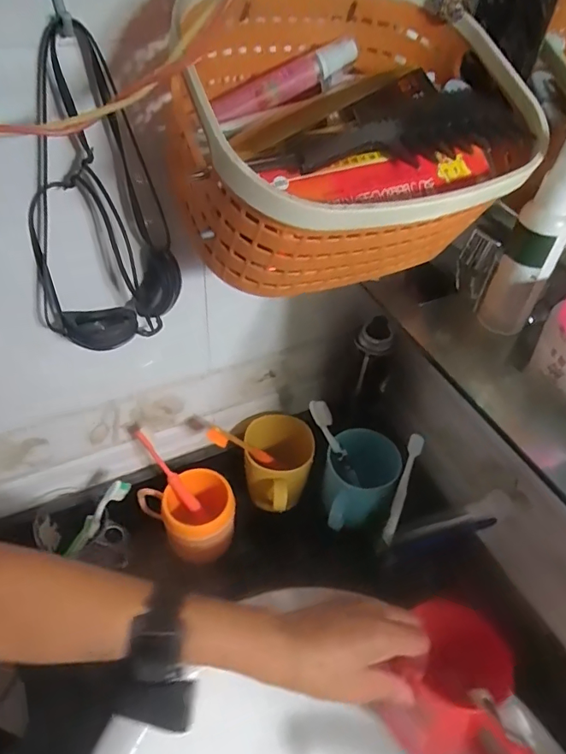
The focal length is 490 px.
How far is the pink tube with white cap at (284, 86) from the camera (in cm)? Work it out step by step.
Opposite edges: (216, 117), (357, 48)
Actual size across the view ≈ 10.4 cm
Size in the image = √((357 − 216)² + (117 − 48)²) = 157 px
Distance = focal length × actual size ÷ size in the image = 490 × 10.4 ÷ 157 = 32.5 cm
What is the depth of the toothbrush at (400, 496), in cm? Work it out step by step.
Opposite edges: (418, 434), (387, 545)
Actual size across the view ≈ 12.5 cm
Size in the image = √((418 − 387)² + (545 − 434)²) = 115 px
Distance = focal length × actual size ÷ size in the image = 490 × 12.5 ÷ 115 = 53.3 cm
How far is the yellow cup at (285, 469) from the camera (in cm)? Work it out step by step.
Opposite edges: (279, 414), (279, 512)
Actual size across the view ≈ 12.0 cm
Size in the image = 512 − 414 = 98 px
Distance = focal length × actual size ÷ size in the image = 490 × 12.0 ÷ 98 = 60.0 cm
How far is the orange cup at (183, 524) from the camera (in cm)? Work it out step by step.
Opposite edges: (137, 502), (236, 502)
Actual size across the view ≈ 11.2 cm
Size in the image = 236 − 137 = 99 px
Distance = focal length × actual size ÷ size in the image = 490 × 11.2 ÷ 99 = 55.4 cm
